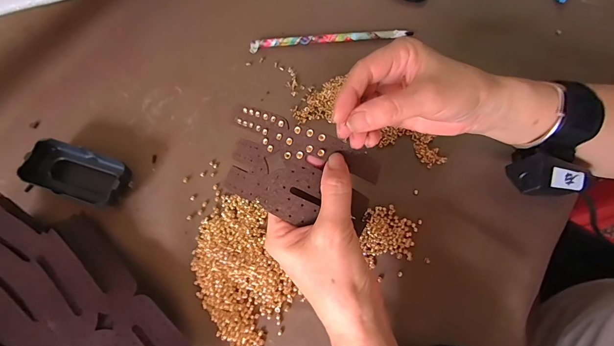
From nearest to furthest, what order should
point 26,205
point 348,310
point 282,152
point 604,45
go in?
point 348,310 → point 282,152 → point 26,205 → point 604,45

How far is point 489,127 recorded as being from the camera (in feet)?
0.87

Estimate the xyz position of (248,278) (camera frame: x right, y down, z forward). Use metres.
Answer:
(-0.054, 0.097, 0.297)

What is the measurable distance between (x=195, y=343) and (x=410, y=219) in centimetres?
22.3

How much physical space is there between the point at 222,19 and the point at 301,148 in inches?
12.68

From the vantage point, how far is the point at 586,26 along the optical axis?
390mm

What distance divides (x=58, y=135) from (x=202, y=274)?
259 millimetres

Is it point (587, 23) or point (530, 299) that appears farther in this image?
point (587, 23)

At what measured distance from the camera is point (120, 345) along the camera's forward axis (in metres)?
0.26

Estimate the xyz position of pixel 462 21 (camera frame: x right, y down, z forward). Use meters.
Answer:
(0.198, -0.192, 0.408)

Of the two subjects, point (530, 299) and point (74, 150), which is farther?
point (74, 150)

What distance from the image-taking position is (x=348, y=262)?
0.666 ft

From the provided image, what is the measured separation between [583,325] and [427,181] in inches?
7.45

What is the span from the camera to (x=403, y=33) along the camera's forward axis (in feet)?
1.31

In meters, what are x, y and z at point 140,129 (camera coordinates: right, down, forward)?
(-0.195, -0.051, 0.377)

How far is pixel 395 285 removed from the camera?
28.9 centimetres

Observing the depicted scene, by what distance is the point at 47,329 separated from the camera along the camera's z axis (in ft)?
0.87

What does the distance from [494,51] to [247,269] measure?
1.298 ft

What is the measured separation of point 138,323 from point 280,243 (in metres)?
0.15

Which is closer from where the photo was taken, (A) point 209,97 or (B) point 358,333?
(B) point 358,333

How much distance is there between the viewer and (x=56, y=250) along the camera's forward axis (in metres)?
0.29

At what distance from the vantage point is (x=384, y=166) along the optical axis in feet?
1.10

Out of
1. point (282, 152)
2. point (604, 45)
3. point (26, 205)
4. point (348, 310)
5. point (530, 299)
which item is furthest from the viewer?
point (604, 45)
